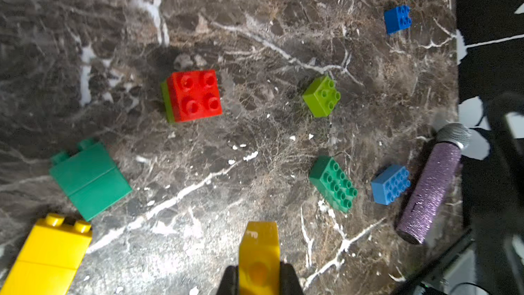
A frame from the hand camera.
Operator: Report the longest visible dimension of the blue brick near [391, 183].
Robot: roughly 0.068 m
Operator: Which is at a greater distance from the camera, the blue brick near [391, 183] or the yellow brick near [34, 282]?
Robot: the blue brick
